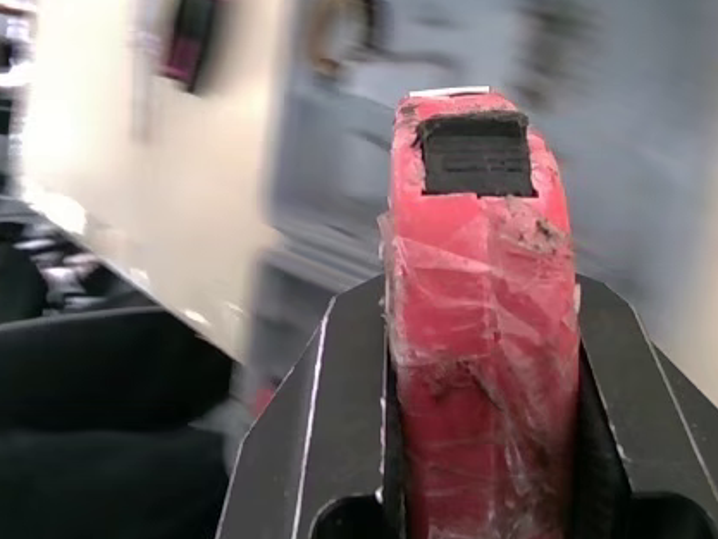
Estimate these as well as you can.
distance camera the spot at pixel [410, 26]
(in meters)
The camera is 0.246 meters from the spot at pixel [410, 26].
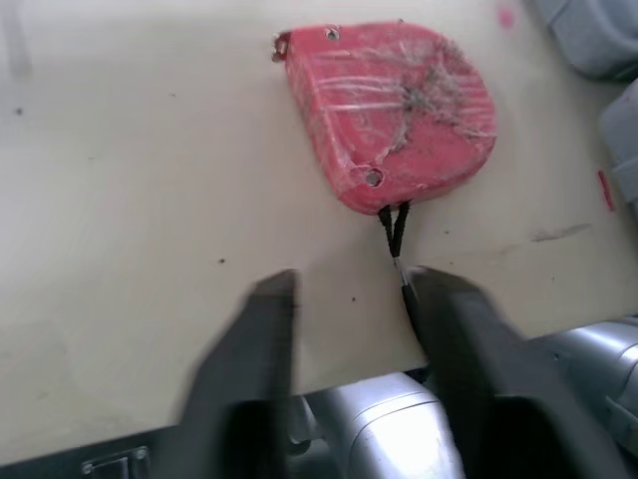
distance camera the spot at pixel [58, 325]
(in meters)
The camera is 0.091 meters from the spot at pixel [58, 325].
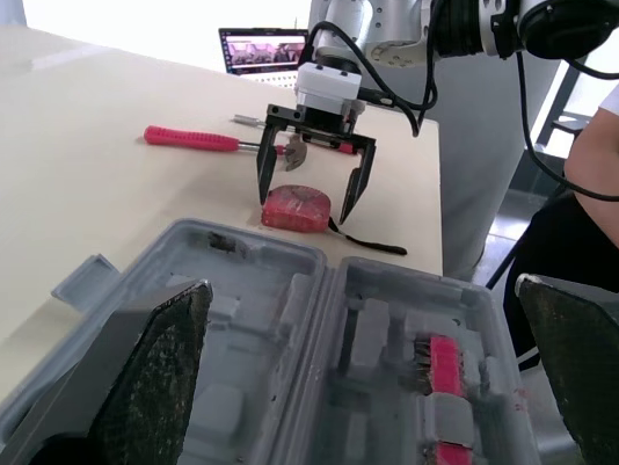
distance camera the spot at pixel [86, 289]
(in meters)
The camera is 0.263 meters from the spot at pixel [86, 289].
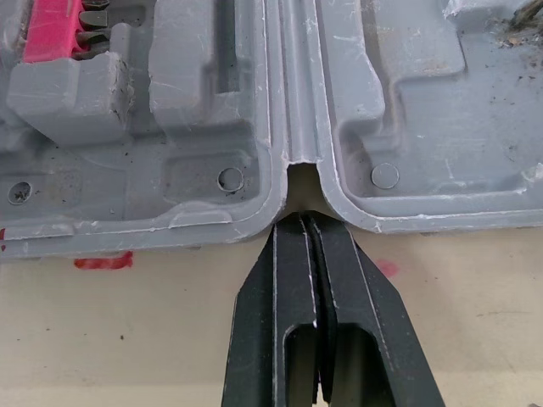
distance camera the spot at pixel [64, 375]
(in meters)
The camera is 0.100 meters from the spot at pixel [64, 375].
